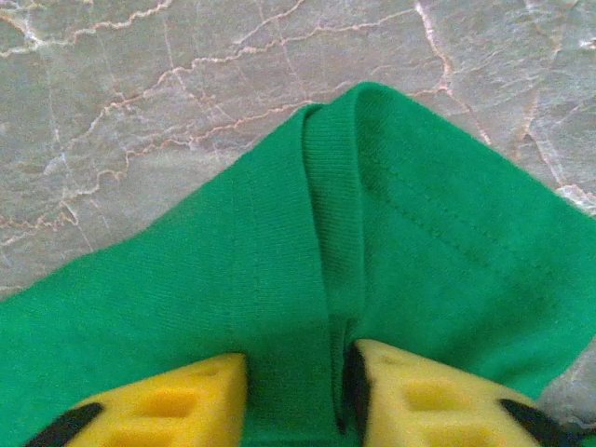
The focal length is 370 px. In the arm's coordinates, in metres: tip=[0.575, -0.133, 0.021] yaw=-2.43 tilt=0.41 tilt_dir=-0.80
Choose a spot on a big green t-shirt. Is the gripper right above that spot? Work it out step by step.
Big green t-shirt: pixel (280, 270)
Spot straight below the gripper: (298, 359)
Gap right in the picture ≈ -0.003 m
Gap up in the picture ≈ 0.025 m
Picture right, in the arm's axes = (cos(yaw), sin(yaw)) = (cos(-2.43), sin(-2.43)) = (-0.757, -0.653)
Picture up, in the arm's axes = (-sin(yaw), cos(yaw)) = (0.653, -0.757)
Move = gap right × picture right + gap up × picture up = -0.003 × (-0.757, -0.653) + 0.025 × (0.653, -0.757) = (0.019, -0.017) m
New position = tip + move = (0.575, -0.133) + (0.019, -0.017) = (0.594, -0.150) m
Distance to move = √(0.019² + (-0.017)²) = 0.025 m
Lined up (within 0.02 m)? 0.025 ≥ 0.02, so no
